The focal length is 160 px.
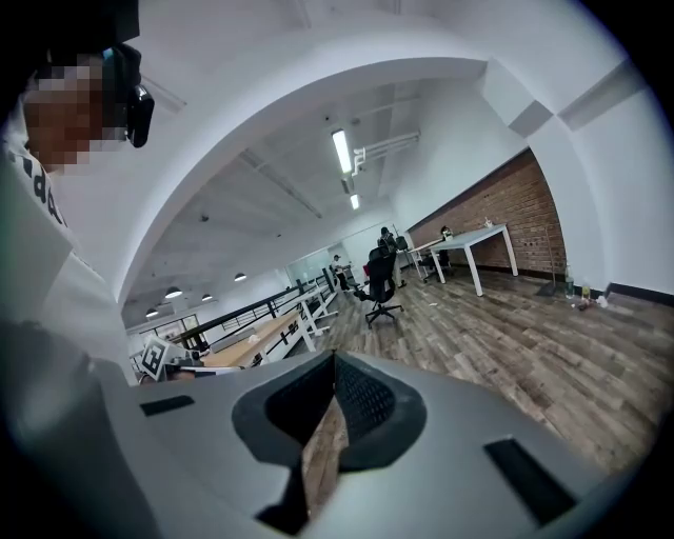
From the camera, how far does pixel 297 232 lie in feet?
18.665

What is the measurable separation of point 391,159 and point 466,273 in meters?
3.198

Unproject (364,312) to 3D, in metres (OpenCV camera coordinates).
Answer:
(0.578, 0.752, 3.140)

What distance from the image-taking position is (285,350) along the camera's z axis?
244.6cm

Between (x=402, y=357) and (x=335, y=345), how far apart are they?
109.8cm

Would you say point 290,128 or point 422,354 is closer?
point 422,354

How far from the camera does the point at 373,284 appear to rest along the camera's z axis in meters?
2.132

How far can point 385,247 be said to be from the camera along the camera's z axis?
1.999m

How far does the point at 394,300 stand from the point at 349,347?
5.055 feet

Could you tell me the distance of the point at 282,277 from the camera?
18.487 feet

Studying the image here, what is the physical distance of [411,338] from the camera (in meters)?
1.597

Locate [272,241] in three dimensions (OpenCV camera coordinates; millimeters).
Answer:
(-2395, -1248, 5671)

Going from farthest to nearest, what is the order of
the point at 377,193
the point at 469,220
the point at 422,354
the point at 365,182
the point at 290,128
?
the point at 377,193 > the point at 365,182 > the point at 469,220 > the point at 290,128 > the point at 422,354

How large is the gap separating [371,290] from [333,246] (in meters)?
3.725

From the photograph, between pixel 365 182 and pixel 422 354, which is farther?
pixel 365 182

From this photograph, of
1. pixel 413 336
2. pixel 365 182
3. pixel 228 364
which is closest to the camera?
pixel 228 364

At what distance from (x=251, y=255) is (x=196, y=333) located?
4.936 m

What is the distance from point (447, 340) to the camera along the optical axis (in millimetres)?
1269

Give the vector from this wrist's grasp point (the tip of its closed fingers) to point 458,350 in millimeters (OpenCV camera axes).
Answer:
(1038, 581, 970)

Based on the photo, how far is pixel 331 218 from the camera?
5699mm

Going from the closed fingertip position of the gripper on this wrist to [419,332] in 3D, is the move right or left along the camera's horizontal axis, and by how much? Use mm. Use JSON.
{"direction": "right", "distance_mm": 955}

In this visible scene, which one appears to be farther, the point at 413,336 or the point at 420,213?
the point at 420,213

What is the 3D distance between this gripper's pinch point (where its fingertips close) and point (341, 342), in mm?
2321

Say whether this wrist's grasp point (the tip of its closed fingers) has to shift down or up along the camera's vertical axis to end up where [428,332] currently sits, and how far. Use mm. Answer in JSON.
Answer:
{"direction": "down", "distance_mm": 578}

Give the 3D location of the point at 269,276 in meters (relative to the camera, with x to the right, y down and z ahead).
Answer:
(-2.486, 0.054, 5.649)

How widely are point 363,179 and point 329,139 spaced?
1941mm

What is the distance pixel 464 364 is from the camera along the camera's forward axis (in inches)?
35.51
